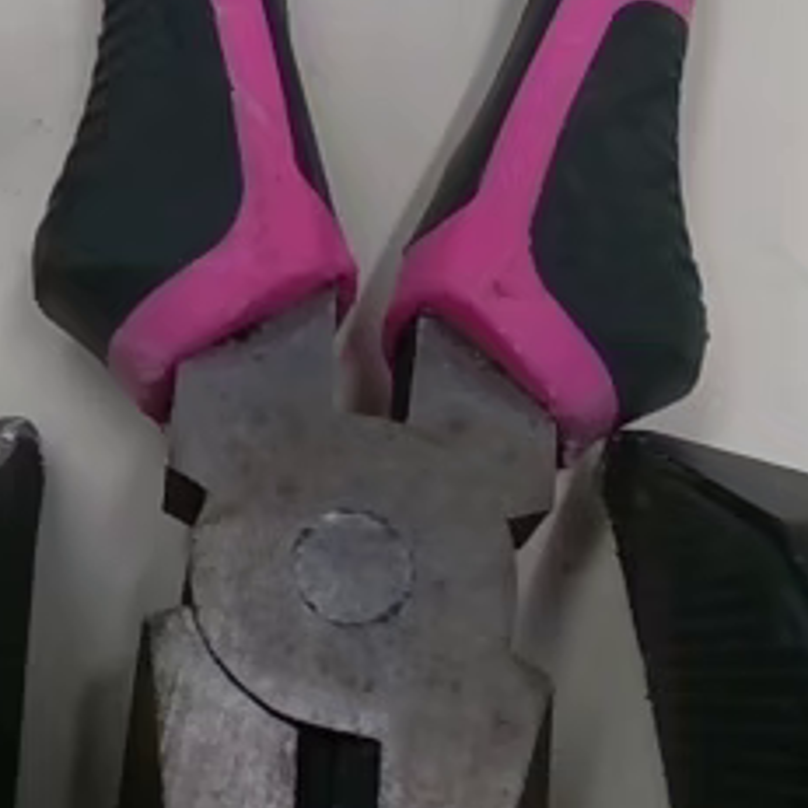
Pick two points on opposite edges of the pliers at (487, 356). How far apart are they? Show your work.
Physical span: about 4.2 cm
Edges: (103, 356), (701, 356)
Span in pixels = 701 - 103 = 598 px
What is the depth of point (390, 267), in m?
0.114
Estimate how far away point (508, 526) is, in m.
0.088
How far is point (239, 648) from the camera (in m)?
0.083
